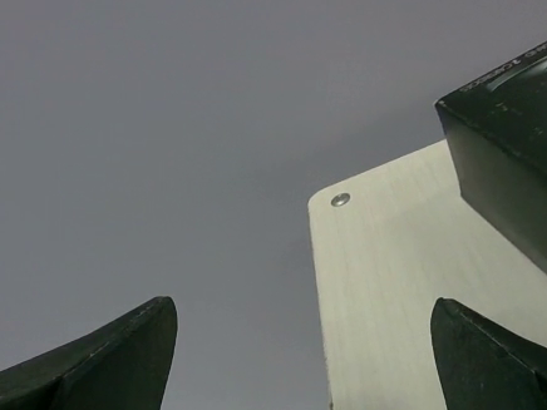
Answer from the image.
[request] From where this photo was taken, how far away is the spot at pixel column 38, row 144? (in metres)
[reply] About 0.317 m.
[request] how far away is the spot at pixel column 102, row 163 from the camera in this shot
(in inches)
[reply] About 12.8 in.
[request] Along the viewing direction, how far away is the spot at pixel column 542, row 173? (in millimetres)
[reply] About 155 mm.
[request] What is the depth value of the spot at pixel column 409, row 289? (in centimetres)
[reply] About 20.9 cm.
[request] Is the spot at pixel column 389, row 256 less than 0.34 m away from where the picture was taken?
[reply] Yes.
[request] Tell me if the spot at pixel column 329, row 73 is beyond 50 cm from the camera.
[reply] No.
